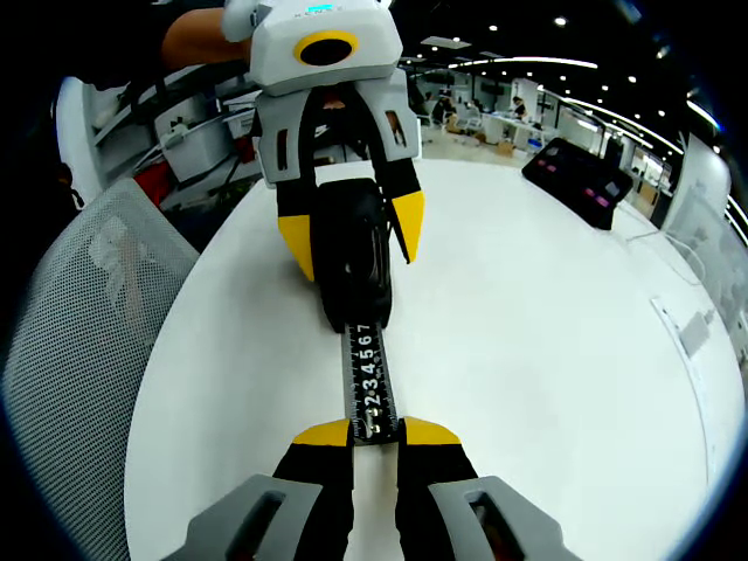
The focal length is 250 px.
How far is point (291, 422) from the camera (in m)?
0.13
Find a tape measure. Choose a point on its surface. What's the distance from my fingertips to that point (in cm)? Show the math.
Where the fingertips would meet: pixel (383, 411), depth ≈ 12.5 cm
Tape measure: pixel (369, 409), depth ≈ 12.0 cm
Forward = object depth - fingertip depth = 12.0 - 12.5 = -0.5 cm
Right of the fingertips ≈ -0.7 cm
Down from the fingertips ≈ -0.4 cm
Total distance = sqrt(forward^2 + right^2 + down^2) = sqrt((-0.5)^2 + (-0.7)^2 + (-0.4)^2) = 0.9 cm
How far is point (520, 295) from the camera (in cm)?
18.3
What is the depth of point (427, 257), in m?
0.22
